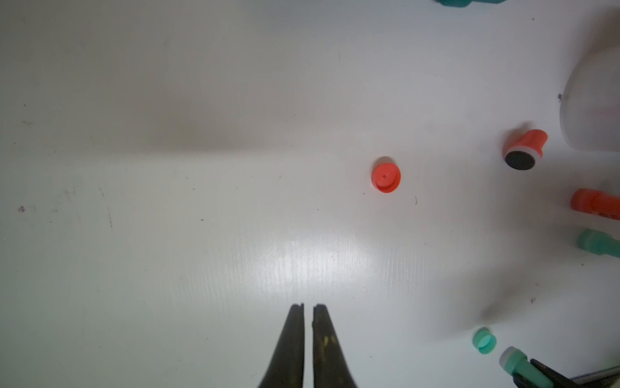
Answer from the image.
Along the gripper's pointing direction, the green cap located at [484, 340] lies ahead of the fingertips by 9.8 centimeters.
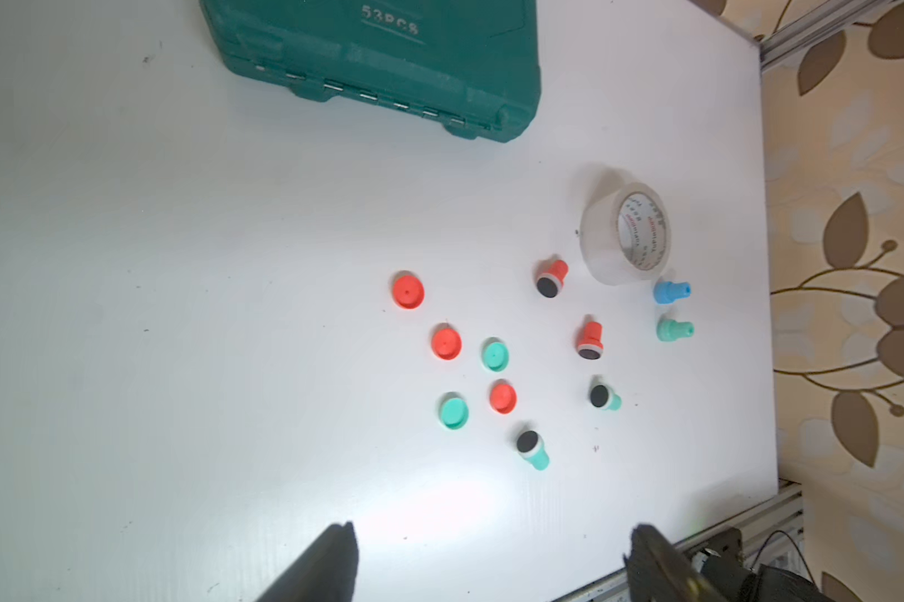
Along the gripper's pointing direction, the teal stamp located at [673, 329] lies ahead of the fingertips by 34.9 centimeters.
